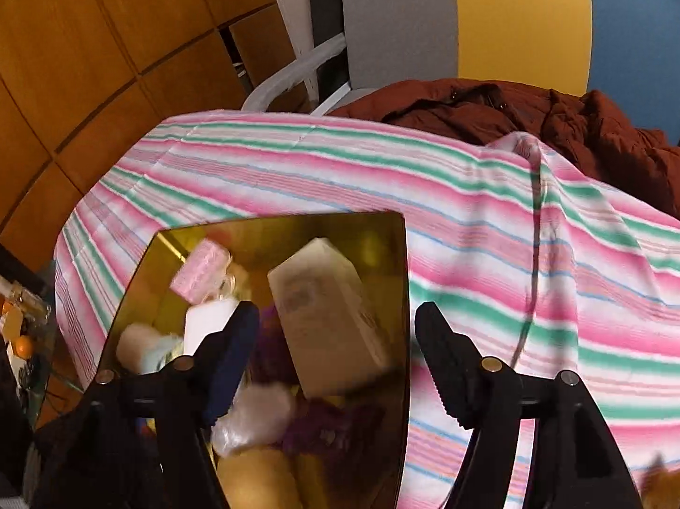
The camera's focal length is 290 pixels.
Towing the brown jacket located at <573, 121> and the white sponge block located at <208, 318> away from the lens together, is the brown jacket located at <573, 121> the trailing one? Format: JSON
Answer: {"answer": "no"}
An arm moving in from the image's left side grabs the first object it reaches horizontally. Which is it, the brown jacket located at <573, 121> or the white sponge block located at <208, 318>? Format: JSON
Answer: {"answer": "the white sponge block"}
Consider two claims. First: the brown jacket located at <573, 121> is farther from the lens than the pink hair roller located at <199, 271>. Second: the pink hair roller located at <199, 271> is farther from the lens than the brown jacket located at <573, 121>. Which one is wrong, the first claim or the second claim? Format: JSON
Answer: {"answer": "the second claim"}
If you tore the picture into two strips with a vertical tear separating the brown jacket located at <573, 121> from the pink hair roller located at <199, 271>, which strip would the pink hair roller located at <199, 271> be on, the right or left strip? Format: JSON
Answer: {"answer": "left"}
